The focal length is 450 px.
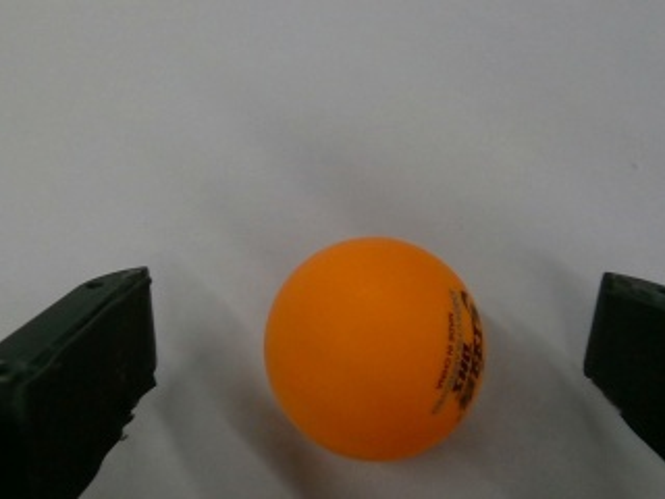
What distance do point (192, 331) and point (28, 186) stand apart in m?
0.065

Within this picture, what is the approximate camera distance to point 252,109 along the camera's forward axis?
13.4 centimetres

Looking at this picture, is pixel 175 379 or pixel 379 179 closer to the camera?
pixel 175 379

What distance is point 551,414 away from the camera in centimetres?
9.8

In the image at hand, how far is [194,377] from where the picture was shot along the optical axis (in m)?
0.099

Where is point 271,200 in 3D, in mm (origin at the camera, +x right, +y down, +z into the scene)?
(-16, -13, 120)

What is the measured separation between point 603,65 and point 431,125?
0.206 ft

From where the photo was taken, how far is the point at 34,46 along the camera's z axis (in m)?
0.145

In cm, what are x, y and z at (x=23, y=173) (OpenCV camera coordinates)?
(-8.6, -2.1, 12.3)

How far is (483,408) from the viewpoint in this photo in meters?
0.098

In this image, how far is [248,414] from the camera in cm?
9.6

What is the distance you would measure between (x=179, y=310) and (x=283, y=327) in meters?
0.038

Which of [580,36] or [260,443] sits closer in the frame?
[260,443]

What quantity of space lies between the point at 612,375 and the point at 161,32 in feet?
0.519

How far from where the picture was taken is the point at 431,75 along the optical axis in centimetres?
14.1

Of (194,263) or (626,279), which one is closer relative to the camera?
(626,279)

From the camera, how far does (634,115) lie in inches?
5.31

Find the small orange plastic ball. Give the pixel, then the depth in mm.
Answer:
(373,348), 71 mm
